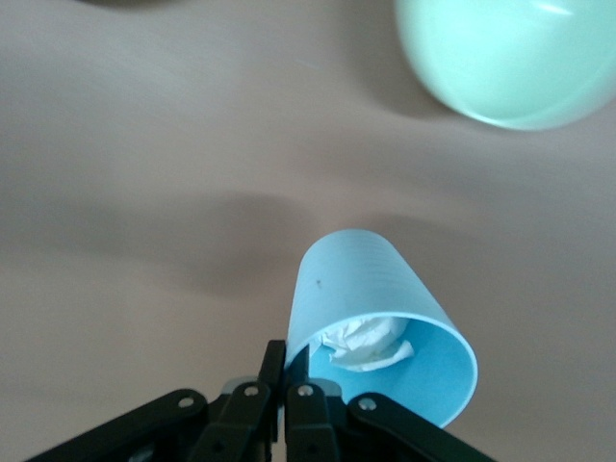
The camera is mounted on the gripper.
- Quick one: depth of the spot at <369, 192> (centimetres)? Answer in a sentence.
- The z-distance from the camera to the spot at <369, 192> is 27.0 centimetres.
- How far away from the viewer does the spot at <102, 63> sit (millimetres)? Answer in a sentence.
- The distance from the camera to the spot at <102, 63> is 234 millimetres.
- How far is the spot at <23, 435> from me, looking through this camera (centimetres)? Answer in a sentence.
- In camera coordinates, the spot at <23, 435> has a depth of 32.3 centimetres.
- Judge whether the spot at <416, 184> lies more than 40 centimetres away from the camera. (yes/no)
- No.
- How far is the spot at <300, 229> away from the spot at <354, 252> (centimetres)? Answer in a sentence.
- The spot at <354, 252> lies at a distance from the spot at <300, 229> of about 10.3 centimetres.
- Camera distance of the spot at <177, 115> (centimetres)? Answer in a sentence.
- The range from the camera to the spot at <177, 115> is 24.7 centimetres.
